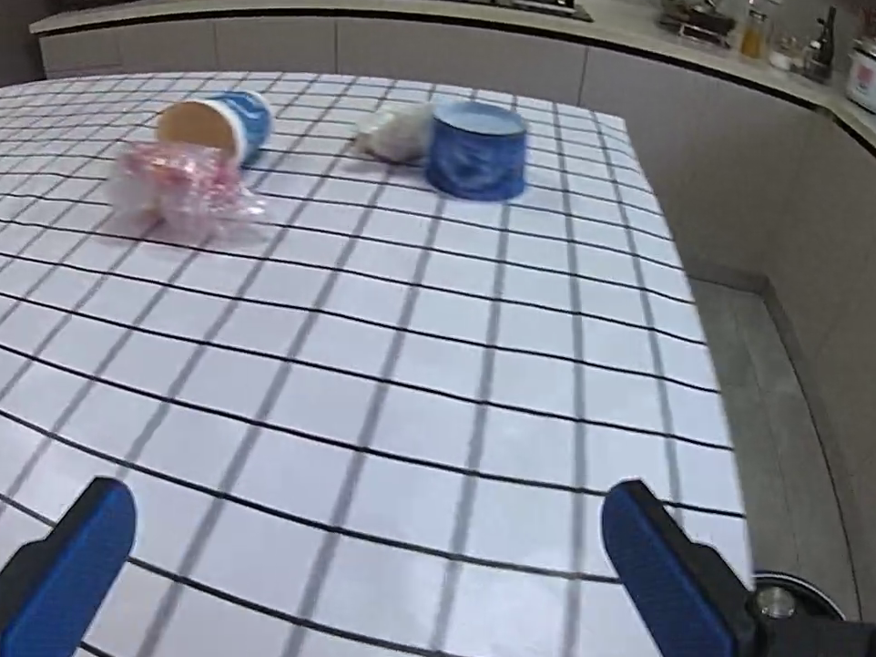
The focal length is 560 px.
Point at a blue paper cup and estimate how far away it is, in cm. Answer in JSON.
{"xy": [476, 152], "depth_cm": 36.7}
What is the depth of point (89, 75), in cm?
188.5
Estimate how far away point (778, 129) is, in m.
1.33
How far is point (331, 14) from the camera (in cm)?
156.3
